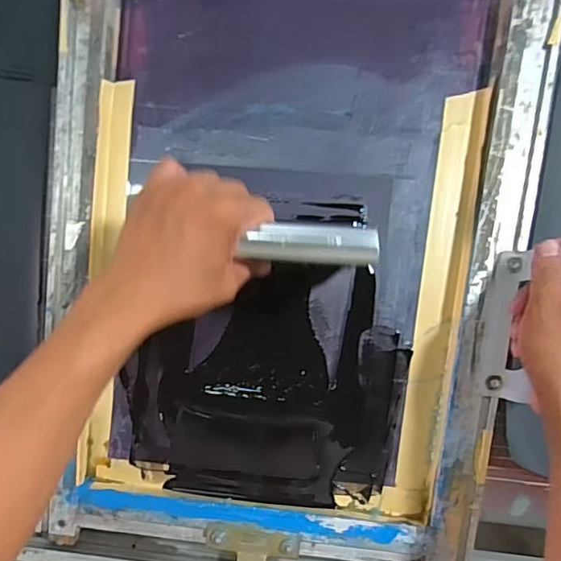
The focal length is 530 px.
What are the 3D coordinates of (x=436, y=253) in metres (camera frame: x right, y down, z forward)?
(0.131, -0.015, 0.489)

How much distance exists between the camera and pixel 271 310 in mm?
482

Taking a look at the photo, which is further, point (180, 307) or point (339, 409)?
point (339, 409)

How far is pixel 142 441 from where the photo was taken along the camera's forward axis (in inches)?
18.64

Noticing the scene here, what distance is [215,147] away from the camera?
1.636 feet

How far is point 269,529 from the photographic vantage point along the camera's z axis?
1.438ft

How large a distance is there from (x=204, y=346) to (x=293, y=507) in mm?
168

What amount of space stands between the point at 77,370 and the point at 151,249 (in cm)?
8.8

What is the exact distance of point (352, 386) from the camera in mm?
481

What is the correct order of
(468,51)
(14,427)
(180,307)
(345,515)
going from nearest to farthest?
(14,427) → (180,307) → (345,515) → (468,51)

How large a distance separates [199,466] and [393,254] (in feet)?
0.86

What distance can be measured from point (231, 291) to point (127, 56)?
0.26 m

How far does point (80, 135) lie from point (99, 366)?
9.82 inches

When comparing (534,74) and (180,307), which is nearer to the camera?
(180,307)

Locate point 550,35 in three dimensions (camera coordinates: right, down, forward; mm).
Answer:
(202, -176, 482)

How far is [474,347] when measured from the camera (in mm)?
458

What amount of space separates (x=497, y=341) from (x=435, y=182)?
145 mm

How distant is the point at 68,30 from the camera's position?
48.0 cm

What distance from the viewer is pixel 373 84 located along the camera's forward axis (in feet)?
1.65

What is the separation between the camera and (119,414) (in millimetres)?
474

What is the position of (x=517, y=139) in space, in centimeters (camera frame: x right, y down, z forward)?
(18.2, -10.0, 47.4)

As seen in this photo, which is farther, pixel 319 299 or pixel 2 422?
pixel 319 299

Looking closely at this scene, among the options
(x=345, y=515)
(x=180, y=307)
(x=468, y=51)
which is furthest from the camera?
(x=468, y=51)
